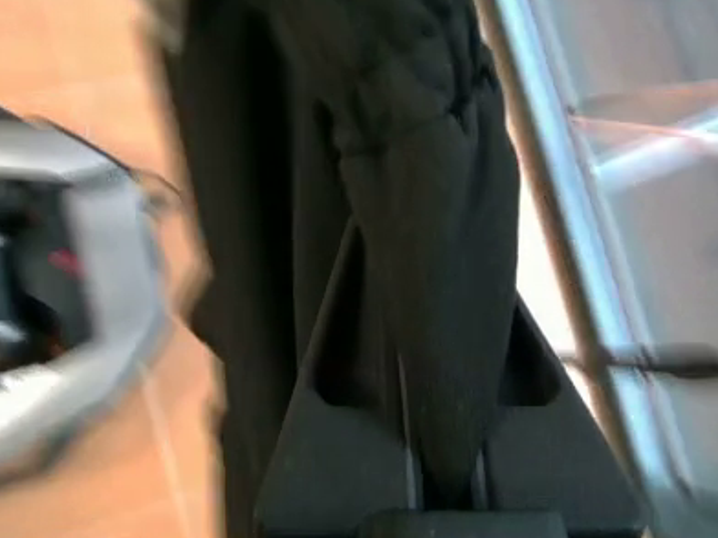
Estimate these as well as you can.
is the spot at (599, 77) behind the spot at (127, 469) depth-wise
(Y/N)
Y
Which is farther out, the spot at (54, 182) or the spot at (97, 467)?
The spot at (97, 467)
Compared with the spot at (147, 154), is the spot at (90, 257) farther from the camera? (Y/N)
N
